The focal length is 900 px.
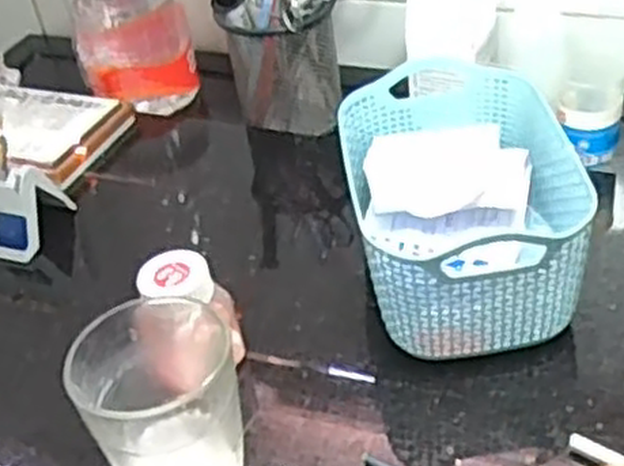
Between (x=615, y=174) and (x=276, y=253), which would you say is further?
(x=276, y=253)

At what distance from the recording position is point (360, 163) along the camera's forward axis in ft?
1.725

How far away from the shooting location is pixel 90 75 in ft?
2.320

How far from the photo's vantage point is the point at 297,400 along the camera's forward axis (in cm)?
46.9

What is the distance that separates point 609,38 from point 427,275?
9.91 inches

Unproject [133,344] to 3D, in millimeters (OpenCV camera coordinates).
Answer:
(-80, 50, 416)

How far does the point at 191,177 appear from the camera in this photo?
0.789m

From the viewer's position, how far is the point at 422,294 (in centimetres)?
43.4

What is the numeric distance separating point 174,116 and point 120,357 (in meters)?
0.373

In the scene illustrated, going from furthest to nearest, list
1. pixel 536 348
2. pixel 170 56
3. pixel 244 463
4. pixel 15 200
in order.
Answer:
pixel 170 56 → pixel 15 200 → pixel 536 348 → pixel 244 463

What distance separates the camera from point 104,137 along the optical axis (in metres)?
0.671

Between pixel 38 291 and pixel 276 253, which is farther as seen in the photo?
pixel 276 253

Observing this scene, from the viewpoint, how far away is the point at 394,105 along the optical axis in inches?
21.58

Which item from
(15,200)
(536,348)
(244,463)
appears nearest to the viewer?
(244,463)

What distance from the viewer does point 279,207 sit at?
0.750m

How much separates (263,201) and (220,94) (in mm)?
108

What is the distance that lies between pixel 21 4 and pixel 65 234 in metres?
0.331

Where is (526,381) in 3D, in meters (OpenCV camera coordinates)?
(0.110, 0.076, 0.459)

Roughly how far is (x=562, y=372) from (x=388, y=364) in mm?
90

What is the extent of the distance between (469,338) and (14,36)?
582mm

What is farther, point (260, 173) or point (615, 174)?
point (260, 173)

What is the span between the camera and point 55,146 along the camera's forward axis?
656 mm

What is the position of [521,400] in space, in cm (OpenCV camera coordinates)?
(10.6, 8.4, 45.0)
